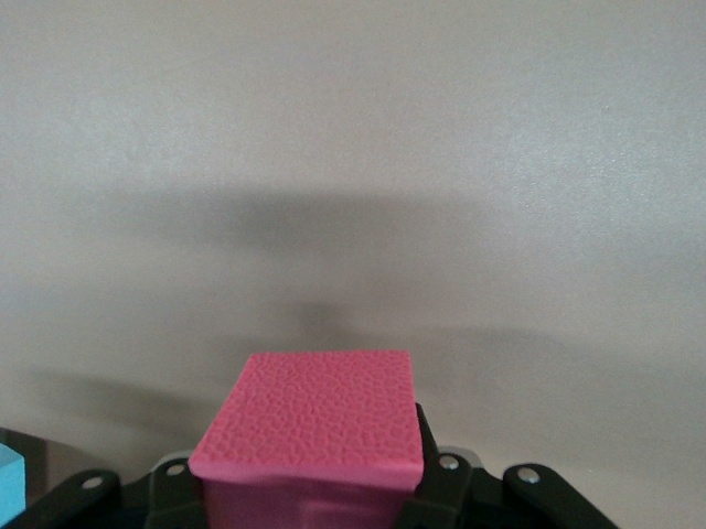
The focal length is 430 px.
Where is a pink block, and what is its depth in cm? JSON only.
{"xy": [312, 441], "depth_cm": 10.9}
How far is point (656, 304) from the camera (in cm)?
21.3
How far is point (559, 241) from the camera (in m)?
0.217
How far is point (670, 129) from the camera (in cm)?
20.1
